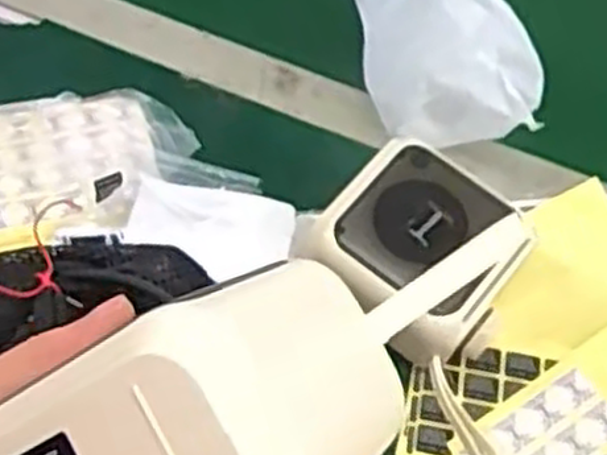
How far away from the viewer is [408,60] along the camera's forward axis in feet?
1.697

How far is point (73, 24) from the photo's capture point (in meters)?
0.624

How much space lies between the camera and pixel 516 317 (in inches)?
19.98

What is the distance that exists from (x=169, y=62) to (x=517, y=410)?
11.90 inches

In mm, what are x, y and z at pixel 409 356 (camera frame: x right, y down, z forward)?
(53, 65, 475)

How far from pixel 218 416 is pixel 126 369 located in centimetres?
1.9

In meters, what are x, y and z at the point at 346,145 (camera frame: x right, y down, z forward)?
(0.026, -0.050, 0.590)

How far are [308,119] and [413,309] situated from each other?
0.361 m

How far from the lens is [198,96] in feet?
1.931

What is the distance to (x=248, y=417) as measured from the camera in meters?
0.175

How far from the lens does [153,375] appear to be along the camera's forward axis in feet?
0.560

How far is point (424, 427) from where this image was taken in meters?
0.470

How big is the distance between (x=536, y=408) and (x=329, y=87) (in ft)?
0.801

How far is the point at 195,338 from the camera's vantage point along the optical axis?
0.578 ft

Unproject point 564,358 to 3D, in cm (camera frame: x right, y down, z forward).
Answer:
(13.5, 6.8, 49.9)

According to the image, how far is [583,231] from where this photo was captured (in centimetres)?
53.7

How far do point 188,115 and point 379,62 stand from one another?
11.9cm
